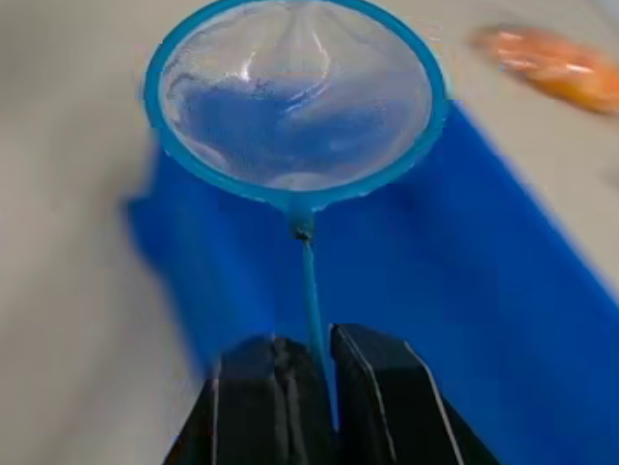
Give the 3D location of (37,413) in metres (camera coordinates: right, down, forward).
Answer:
(-0.107, 0.071, 0.260)

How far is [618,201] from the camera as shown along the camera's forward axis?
1.729ft

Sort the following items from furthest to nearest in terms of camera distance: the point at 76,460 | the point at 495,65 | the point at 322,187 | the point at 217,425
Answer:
the point at 495,65 → the point at 76,460 → the point at 322,187 → the point at 217,425

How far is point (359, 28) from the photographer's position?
0.592 feet

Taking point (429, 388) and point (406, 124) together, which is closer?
point (429, 388)

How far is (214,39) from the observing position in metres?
0.18

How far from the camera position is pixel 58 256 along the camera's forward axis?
0.31m

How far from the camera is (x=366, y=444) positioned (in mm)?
66

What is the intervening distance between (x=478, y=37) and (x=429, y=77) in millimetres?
521

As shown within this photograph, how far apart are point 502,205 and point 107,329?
0.646ft

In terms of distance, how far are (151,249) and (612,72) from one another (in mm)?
489

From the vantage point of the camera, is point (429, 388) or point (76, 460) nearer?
point (429, 388)

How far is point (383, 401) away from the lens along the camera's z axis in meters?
0.07

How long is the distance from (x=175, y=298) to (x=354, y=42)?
16.8cm

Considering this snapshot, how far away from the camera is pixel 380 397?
0.07m

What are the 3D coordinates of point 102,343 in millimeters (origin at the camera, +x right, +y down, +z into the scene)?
(-89, 48, 290)

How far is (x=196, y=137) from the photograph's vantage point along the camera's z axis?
0.17 metres

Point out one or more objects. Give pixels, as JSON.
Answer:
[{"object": "net", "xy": [296, 97]}]
